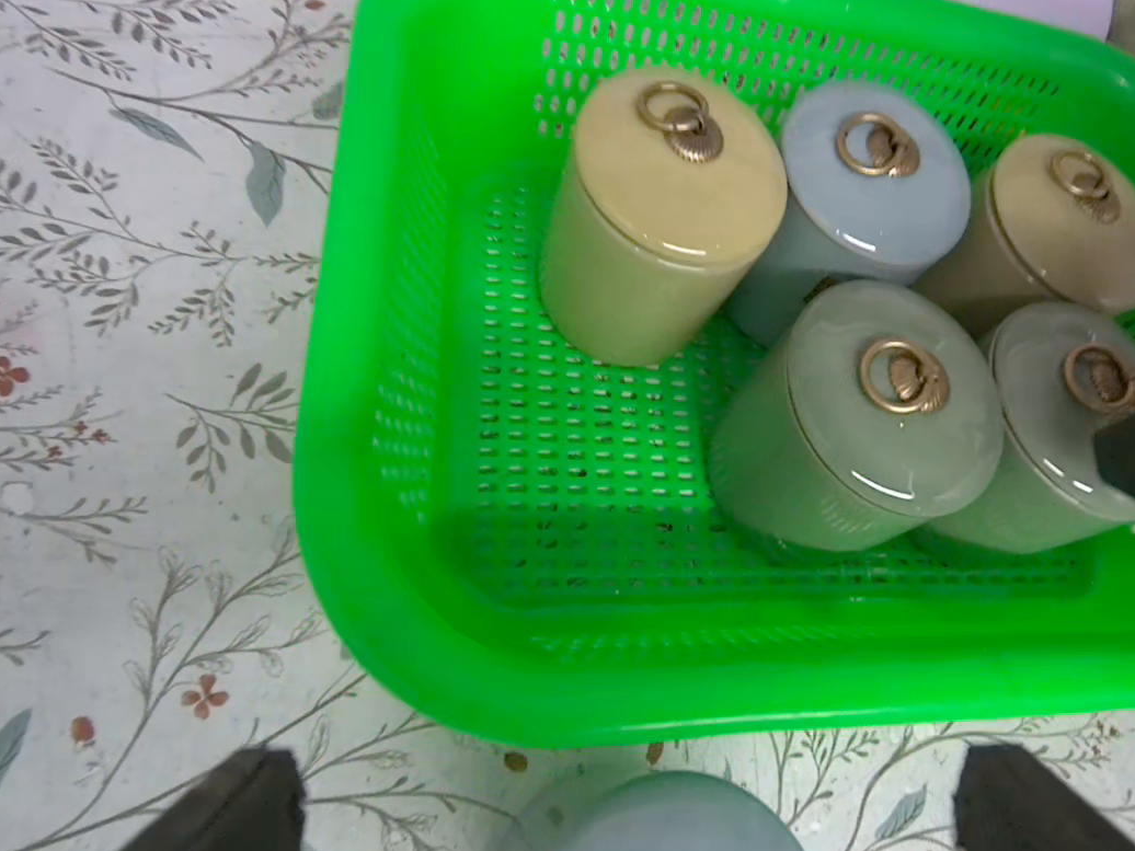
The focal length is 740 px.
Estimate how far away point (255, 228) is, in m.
0.30
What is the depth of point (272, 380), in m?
0.28
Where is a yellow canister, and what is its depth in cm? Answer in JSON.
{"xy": [1061, 236], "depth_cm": 28.1}
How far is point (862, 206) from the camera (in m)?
0.27
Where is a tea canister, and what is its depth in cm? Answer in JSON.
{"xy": [673, 181], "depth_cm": 24.2}
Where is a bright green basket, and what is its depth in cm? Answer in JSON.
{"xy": [541, 587], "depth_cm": 26.8}
